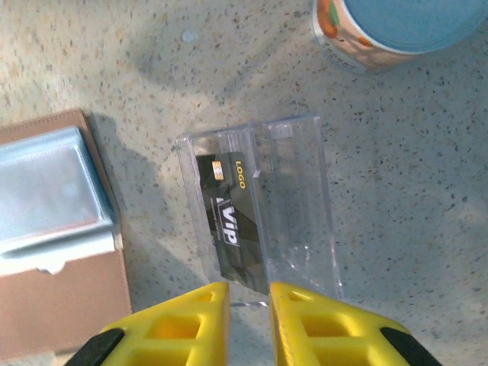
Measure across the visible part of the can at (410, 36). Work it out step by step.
Actual size ≈ 7.9 cm
Endpoints: (315, 36), (466, 36)
Apparent size = 466 - 315 = 151 px
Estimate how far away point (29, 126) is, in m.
0.204
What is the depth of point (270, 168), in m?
0.207
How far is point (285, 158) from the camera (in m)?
0.205
